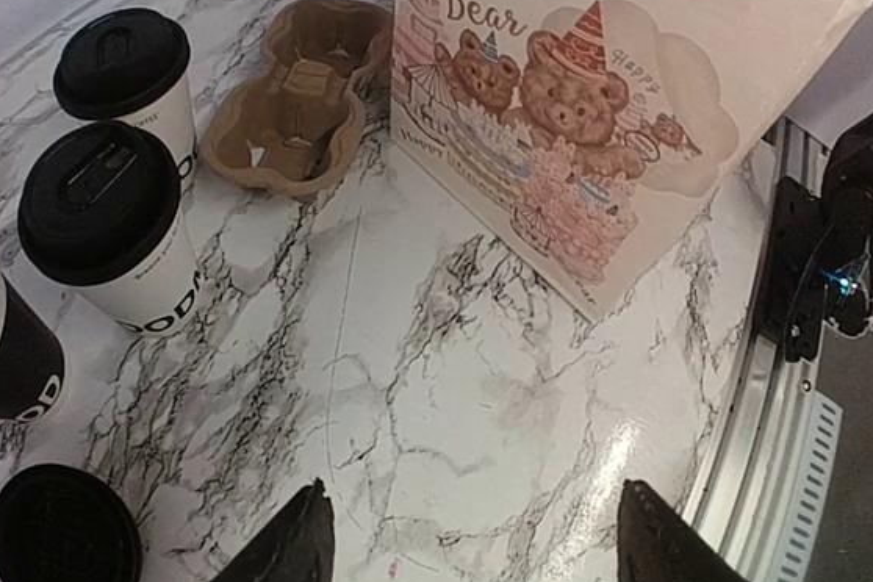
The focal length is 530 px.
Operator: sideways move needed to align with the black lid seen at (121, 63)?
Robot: From here, 19.3 centimeters to the left.
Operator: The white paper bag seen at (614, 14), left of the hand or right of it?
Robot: Hmm, right.
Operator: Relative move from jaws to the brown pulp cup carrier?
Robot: Move the gripper 14.3 centimeters to the left, 0.0 centimeters up and 31.6 centimeters forward.
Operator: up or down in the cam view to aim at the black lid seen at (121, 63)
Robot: Needs to go up.
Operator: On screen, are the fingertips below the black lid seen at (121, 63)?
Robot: Yes.
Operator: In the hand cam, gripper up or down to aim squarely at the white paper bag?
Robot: The answer is up.
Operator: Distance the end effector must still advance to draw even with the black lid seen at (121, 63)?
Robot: 19.2 centimeters ahead.
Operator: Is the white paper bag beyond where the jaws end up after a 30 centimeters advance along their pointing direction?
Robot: no
